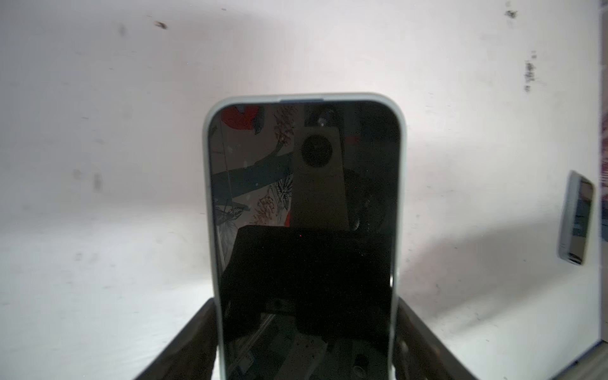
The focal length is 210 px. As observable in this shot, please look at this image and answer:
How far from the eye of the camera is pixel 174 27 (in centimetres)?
15.3

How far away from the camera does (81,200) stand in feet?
0.43

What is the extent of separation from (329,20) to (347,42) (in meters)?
0.03

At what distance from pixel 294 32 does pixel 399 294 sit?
269 mm

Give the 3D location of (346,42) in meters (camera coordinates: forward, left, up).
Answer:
(0.208, -0.042, 0.129)

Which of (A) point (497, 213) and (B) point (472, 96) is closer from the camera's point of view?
(B) point (472, 96)

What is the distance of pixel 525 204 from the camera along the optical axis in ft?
1.10

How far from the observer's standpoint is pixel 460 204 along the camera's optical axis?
0.904ft

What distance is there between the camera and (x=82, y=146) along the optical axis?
0.13 meters

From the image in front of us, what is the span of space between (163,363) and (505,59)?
1.560 feet

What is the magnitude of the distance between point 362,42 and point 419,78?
8.3cm

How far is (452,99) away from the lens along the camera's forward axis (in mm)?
268

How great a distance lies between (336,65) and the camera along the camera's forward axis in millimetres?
204

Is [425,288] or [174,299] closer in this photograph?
[174,299]

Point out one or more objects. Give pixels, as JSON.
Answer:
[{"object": "phone", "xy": [304, 197]}]

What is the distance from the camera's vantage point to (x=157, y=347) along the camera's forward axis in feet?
0.49

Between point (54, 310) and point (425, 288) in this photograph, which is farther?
point (425, 288)

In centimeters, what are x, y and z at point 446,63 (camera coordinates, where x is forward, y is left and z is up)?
(26.4, -17.8, 14.0)
